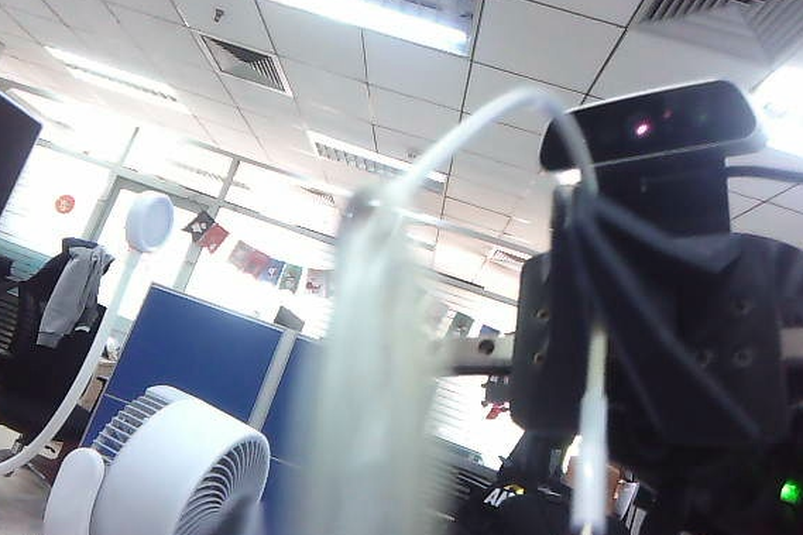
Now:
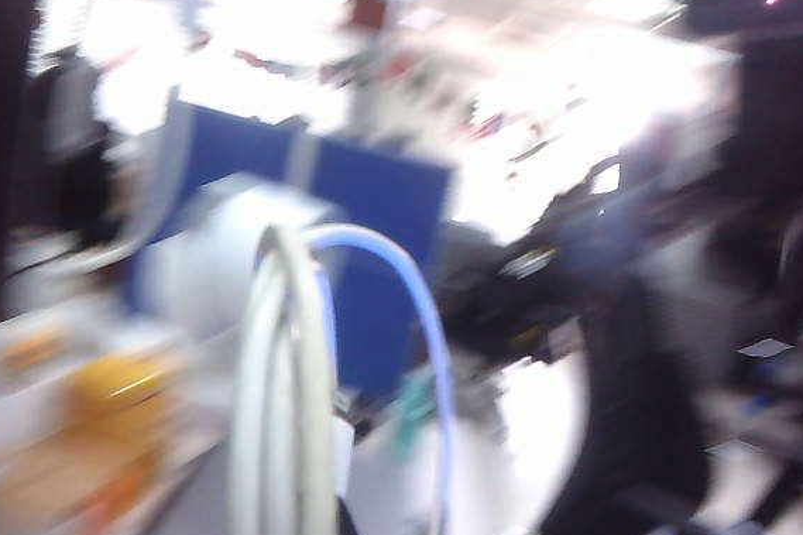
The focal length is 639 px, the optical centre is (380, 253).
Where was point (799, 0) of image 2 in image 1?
moved
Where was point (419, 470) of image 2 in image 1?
out of view
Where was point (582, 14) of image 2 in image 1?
hidden
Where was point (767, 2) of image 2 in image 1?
moved
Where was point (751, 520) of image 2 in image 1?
out of view
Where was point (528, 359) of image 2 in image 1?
out of view
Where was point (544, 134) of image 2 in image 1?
hidden
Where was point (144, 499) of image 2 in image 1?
out of view
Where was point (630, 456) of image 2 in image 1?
out of view
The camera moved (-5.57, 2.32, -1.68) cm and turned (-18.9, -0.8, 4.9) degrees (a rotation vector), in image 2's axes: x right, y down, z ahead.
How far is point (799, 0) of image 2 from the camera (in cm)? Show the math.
Same point in image 1: it moved, so can't triangulate
Depth by eye: about 22.6 cm
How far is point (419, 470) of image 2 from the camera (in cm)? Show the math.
Same point in image 1: out of view, so can't triangulate
Depth by eye: about 75.7 cm
